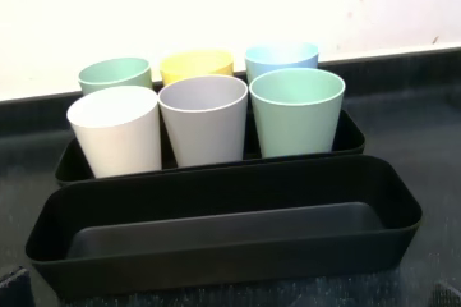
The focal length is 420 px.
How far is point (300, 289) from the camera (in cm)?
27.3
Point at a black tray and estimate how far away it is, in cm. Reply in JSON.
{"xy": [310, 216], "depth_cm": 32.8}
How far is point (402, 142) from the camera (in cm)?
40.6
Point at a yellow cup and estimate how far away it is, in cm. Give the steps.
Location: (192, 63)
Endpoints: (160, 71), (232, 59)
Apparent size = √((232 − 160)² + (71 − 59)²) = 73 px
Physical size ≈ 7.4 cm
Distance = focal length × physical size ÷ apparent size = 420 × 7.4 ÷ 73 = 42.6 cm
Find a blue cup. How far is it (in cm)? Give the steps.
Location: (262, 54)
Endpoints: (246, 66), (318, 48)
Apparent size = √((318 − 246)² + (66 − 48)²) = 74 px
Physical size ≈ 7.3 cm
Distance = focal length × physical size ÷ apparent size = 420 × 7.3 ÷ 74 = 41.4 cm
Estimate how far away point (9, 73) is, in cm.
45.8
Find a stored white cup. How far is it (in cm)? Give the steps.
Location: (118, 106)
Endpoints: (77, 136), (158, 125)
Apparent size = √((158 − 77)² + (136 − 125)²) = 82 px
Physical size ≈ 6.4 cm
Distance = focal length × physical size ÷ apparent size = 420 × 6.4 ÷ 82 = 32.8 cm
